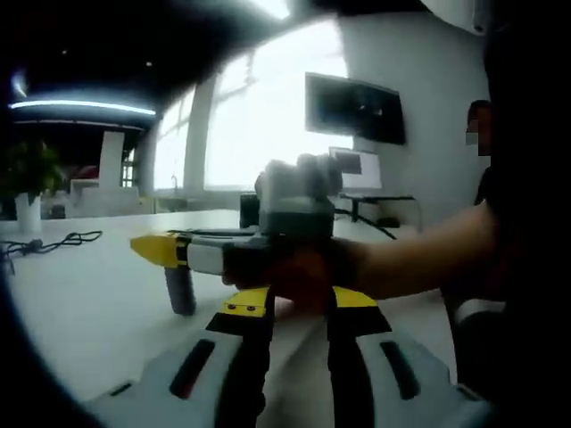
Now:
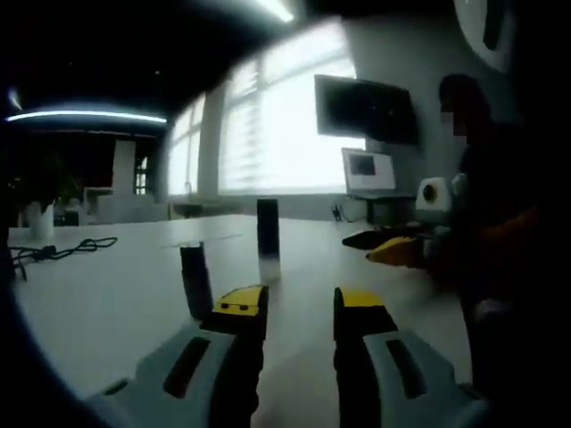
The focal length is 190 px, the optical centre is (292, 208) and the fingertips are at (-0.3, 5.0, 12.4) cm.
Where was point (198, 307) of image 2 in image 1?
[182, 303]
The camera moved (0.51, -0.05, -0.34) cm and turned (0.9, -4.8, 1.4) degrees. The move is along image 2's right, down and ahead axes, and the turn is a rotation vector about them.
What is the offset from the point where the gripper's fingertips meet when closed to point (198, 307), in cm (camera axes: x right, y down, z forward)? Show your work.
In image 1: (182, 303)
Lens distortion: too large to triangulate
Depth by eye: about 15.5 cm
Right of the camera: about -9.4 cm
Down from the camera: about 9.9 cm
From the fingertips = (right, down, depth) - fingertips = (-9.4, 9.9, 15.5) - (-0.3, 5.0, 12.4) = (-9.1, 4.9, 3.1) cm
If I closed now, would that point be between the fingertips? no
